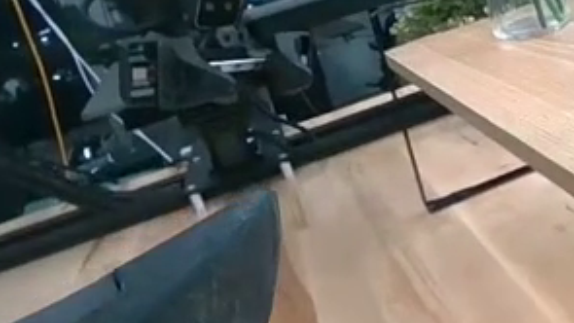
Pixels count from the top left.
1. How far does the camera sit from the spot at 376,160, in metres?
Approximately 0.706 metres.
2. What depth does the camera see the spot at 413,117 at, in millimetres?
774 millimetres from the camera.
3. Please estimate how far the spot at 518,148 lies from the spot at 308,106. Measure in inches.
Roughly 39.9 inches.
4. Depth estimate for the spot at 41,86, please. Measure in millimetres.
Approximately 3717 millimetres.
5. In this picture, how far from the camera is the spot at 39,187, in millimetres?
I'd say 759 millimetres.
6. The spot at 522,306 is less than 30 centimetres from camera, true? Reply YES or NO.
NO.
